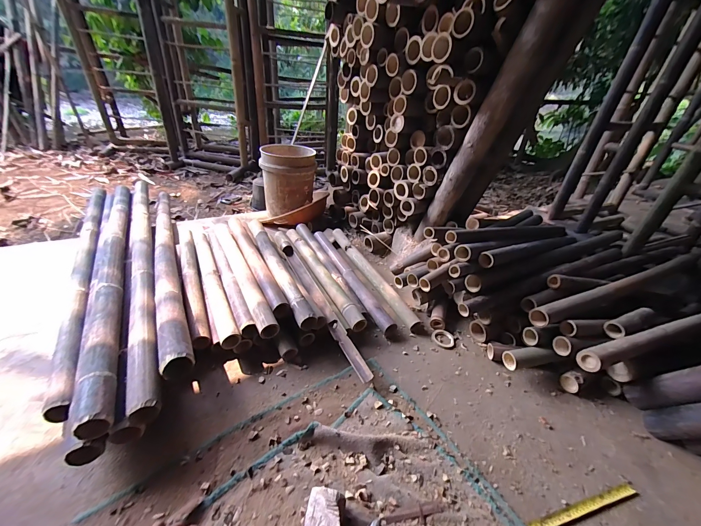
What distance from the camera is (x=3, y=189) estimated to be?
6.126 ft

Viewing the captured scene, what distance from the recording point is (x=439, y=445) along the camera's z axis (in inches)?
27.97

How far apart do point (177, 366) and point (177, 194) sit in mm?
1893

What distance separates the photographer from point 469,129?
3.336ft

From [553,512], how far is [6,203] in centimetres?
284.4

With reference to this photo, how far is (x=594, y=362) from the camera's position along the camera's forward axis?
2.454 feet

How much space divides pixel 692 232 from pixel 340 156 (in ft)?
6.240

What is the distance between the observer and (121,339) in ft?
2.456

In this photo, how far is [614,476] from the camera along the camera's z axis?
692 millimetres

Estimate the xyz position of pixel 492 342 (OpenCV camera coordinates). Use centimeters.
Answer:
(46.3, 25.9, 96.3)

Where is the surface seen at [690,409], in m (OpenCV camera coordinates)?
(0.820, 0.353, 0.713)

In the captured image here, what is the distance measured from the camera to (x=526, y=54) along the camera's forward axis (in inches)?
32.60

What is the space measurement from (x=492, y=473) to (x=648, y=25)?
6.099 feet

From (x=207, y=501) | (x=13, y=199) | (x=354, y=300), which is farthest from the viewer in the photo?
(x=13, y=199)

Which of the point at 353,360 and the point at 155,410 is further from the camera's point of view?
the point at 353,360

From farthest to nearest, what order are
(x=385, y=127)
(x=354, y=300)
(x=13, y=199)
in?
(x=13, y=199) > (x=385, y=127) > (x=354, y=300)

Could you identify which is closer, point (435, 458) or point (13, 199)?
point (435, 458)

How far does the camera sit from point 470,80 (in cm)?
92.0

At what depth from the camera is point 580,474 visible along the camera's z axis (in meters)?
0.689

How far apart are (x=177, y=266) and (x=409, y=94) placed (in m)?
1.044

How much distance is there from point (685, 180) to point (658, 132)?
66.4 centimetres

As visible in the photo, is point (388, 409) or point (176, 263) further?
point (176, 263)

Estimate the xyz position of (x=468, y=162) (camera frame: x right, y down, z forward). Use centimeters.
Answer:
(41.6, -35.6, 104.7)
